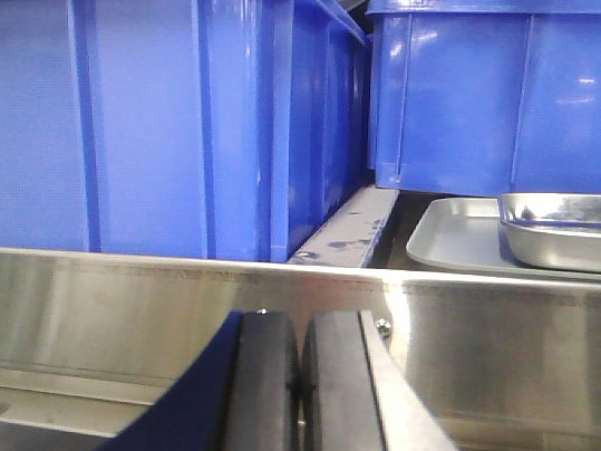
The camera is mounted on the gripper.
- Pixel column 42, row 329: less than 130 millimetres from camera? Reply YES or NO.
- NO
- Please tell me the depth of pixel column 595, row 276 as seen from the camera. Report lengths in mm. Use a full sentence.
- The range from the camera to pixel column 595, row 276 is 306 millimetres.
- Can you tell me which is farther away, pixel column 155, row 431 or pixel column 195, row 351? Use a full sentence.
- Of pixel column 155, row 431 and pixel column 195, row 351, the one with the larger depth is pixel column 195, row 351.
